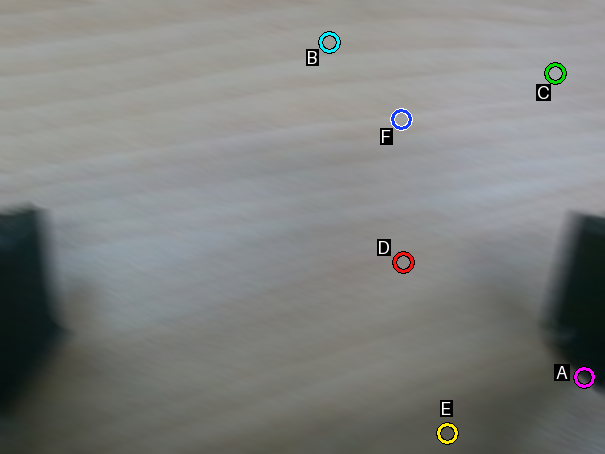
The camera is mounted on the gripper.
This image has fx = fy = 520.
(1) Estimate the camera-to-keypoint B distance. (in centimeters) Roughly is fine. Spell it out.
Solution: thirteen centimetres
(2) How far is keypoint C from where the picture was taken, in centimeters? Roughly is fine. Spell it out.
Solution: thirteen centimetres
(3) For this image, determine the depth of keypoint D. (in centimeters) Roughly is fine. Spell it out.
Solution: eleven centimetres
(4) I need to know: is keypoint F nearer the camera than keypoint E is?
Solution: no
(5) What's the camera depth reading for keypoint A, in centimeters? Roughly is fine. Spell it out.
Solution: ten centimetres
